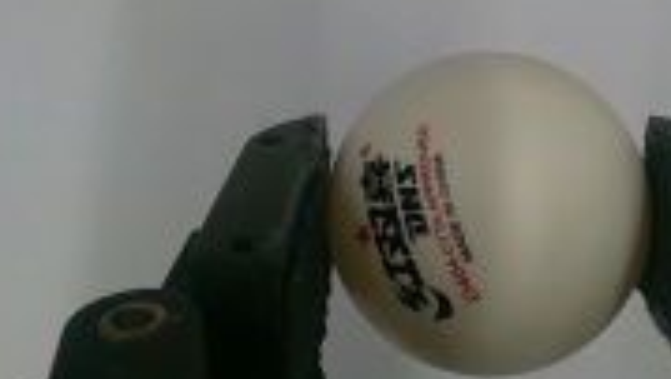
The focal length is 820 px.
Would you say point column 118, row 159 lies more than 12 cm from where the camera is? Yes
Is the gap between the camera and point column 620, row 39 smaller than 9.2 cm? No
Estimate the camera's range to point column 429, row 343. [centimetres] Somewhere near 9 cm.
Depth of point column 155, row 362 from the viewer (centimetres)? It's roughly 7 cm from the lens.
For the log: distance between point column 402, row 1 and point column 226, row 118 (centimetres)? roughly 7 cm
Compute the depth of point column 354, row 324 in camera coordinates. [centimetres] The depth is 25 cm.
